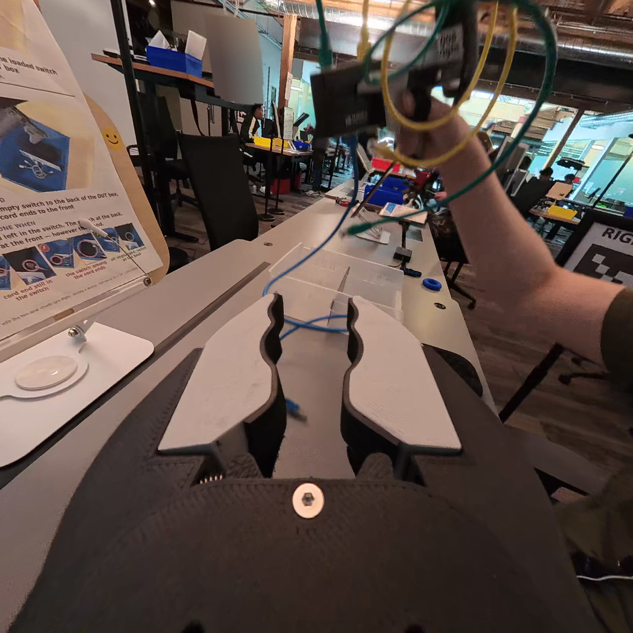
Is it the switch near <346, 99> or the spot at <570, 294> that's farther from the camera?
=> Farther: the spot at <570, 294>
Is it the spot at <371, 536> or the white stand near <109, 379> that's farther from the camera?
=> Farther: the white stand near <109, 379>
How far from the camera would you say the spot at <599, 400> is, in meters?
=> The camera is 1.685 meters from the spot at <599, 400>.
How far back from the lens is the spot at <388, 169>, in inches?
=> I'd say 57.2 inches.
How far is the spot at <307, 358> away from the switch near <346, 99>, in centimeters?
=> Approximately 38.2 centimeters.
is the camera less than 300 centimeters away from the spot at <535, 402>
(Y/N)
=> Y
